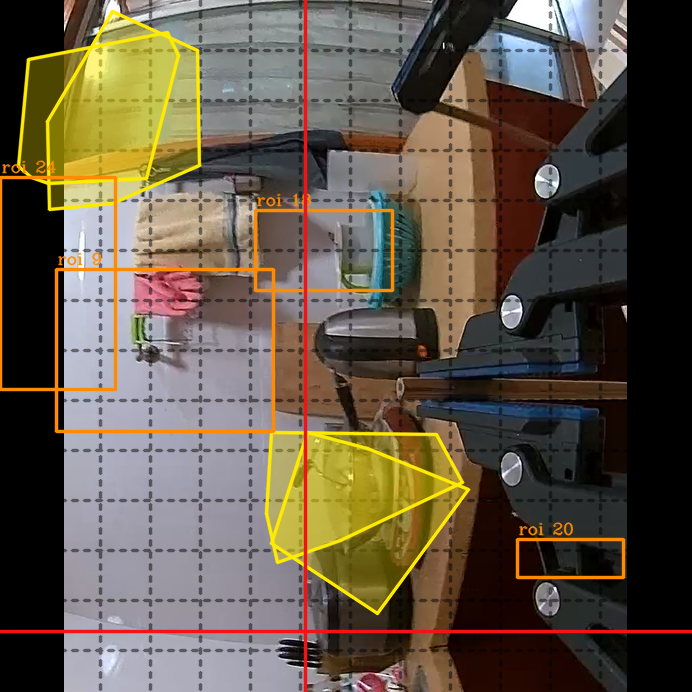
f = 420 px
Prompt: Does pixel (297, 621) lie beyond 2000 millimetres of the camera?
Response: no

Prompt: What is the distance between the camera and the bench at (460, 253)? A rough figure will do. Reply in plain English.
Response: Depth: 651 millimetres.

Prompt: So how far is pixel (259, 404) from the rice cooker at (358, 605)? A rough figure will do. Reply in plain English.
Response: 624 millimetres

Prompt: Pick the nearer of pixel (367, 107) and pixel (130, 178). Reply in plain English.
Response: The closer one is pixel (130, 178).

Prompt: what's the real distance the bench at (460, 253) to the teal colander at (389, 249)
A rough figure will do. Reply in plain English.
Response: They're about 248 millimetres apart.

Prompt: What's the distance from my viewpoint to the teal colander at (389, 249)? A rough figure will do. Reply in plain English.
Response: Close to 875 millimetres.

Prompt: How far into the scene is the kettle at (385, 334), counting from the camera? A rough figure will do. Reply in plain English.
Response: 766 millimetres, roughly.

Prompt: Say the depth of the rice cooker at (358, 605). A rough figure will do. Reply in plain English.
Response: It's roughly 806 millimetres from the lens.

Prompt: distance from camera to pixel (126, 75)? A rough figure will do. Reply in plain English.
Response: It's roughly 1264 millimetres from the lens.

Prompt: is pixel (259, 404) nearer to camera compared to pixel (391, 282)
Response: no

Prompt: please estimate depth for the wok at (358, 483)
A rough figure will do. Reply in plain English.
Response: Depth: 830 millimetres.

